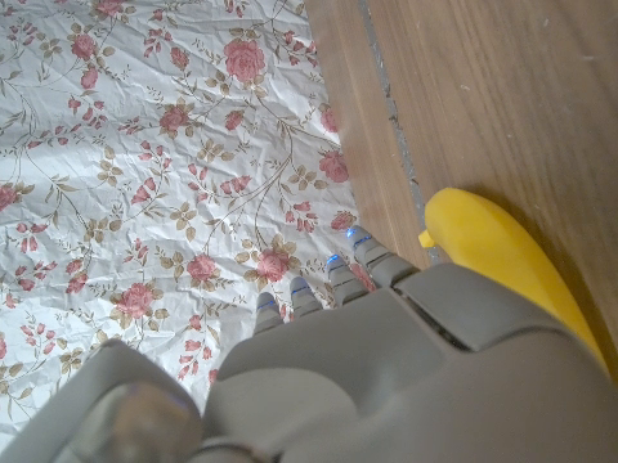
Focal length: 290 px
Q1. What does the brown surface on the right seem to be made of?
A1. Wood or wood-look laminate

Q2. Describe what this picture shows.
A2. A grey robotic hand reaches over a wooden surface partly covered by a white floral cloth, with a yellow banana-shaped object to its right.

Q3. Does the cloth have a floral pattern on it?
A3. Yes, the cloth is printed with flowers.

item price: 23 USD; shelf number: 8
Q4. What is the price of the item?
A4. 23 USD

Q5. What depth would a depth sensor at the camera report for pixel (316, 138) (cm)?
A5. 56.4 cm

